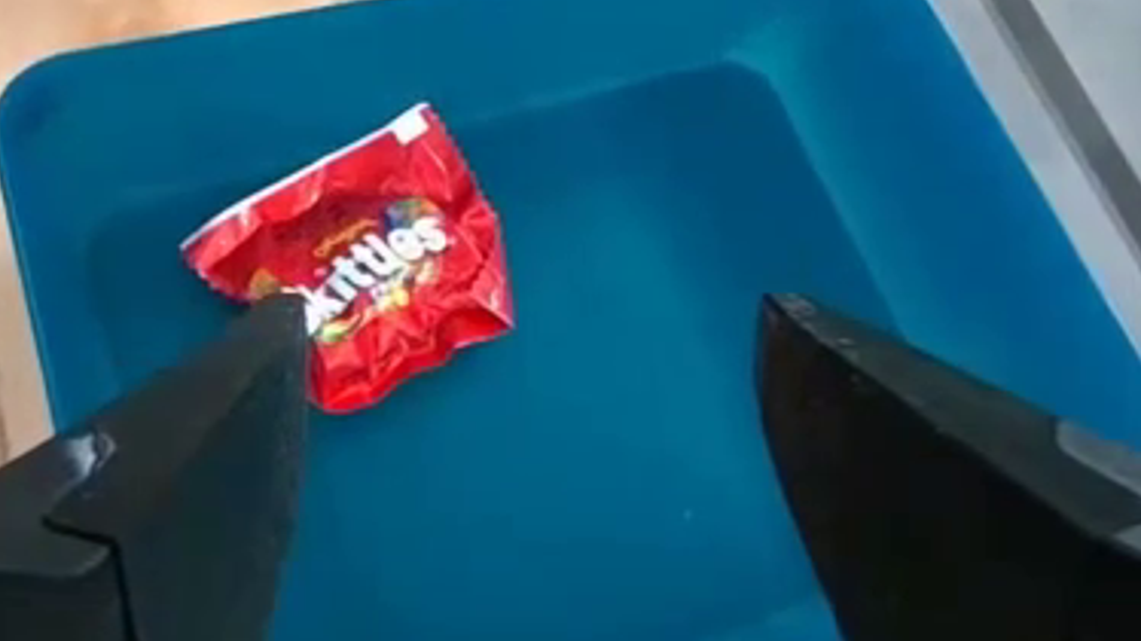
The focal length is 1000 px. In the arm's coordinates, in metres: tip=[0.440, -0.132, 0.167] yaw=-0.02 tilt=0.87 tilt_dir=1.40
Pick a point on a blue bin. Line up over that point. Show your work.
Blue bin: at (928, 245)
Going straight down, the gripper lands at: (392, 561)
Gap right in the image ≈ 0.160 m
Gap up in the image ≈ 0.092 m
Image right, in the arm's axes = (cos(yaw), sin(yaw)) = (cos(-0.02), sin(-0.02)) = (1.000, -0.020)
Image up, in the arm's axes = (-sin(yaw), cos(yaw)) = (0.020, 1.000)
Move = gap right · image right + gap up · image up = 0.160 · (1.000, -0.020) + 0.092 · (0.020, 1.000) = (0.162, 0.089) m
Target = tip + move = (0.440, -0.132) + (0.162, 0.089) = (0.602, -0.043) m
Distance to move = √(0.162² + 0.089²) = 0.185 m
Lined up already (within 0.02 m)? 0.185 ≥ 0.02, so no
